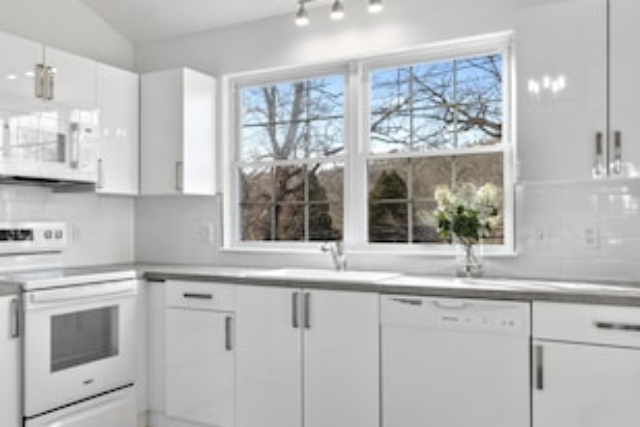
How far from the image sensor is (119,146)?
3756 millimetres

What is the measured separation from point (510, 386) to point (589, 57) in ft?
4.57

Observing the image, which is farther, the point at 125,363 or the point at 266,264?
the point at 266,264

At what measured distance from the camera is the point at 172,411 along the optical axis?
3.45 metres

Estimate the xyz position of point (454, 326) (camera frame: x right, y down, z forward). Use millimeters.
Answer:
(546, 474, 2824)

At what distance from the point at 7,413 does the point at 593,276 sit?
269cm

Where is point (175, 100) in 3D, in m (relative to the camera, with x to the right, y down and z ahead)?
(-0.87, -0.67, 3.82)

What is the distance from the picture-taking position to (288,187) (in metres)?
4.04

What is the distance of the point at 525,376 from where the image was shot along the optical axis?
2.72 m

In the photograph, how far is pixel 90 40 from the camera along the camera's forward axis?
3955mm

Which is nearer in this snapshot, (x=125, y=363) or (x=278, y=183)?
(x=125, y=363)

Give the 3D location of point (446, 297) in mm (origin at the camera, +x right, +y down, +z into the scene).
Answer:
(514, 354, 2833)

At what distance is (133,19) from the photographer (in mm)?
4053

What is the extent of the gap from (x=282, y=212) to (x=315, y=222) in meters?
0.23

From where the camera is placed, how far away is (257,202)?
13.5 ft

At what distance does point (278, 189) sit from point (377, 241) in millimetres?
720

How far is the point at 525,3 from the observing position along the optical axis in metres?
3.33

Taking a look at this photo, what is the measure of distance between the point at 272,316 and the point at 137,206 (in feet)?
5.29

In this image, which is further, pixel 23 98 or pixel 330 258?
pixel 330 258

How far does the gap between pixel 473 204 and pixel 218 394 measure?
1597 millimetres

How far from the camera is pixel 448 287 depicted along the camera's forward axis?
2831 millimetres
